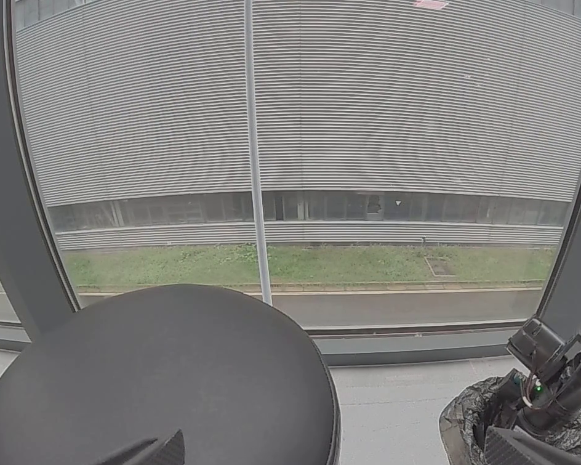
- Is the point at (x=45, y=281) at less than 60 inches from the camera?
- yes
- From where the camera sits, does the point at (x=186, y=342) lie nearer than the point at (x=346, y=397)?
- yes
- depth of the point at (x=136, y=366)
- 9.2 inches, roughly.
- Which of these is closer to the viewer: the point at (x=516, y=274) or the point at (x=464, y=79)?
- The point at (x=464, y=79), by the look of it.
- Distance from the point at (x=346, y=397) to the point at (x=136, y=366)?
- I get 24.0 inches.
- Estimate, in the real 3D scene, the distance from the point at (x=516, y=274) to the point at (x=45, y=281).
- About 51.3 inches.
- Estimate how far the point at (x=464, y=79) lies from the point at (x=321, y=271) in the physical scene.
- About 21.8 inches.
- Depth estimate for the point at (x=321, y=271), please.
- Looks like 31.1 inches.
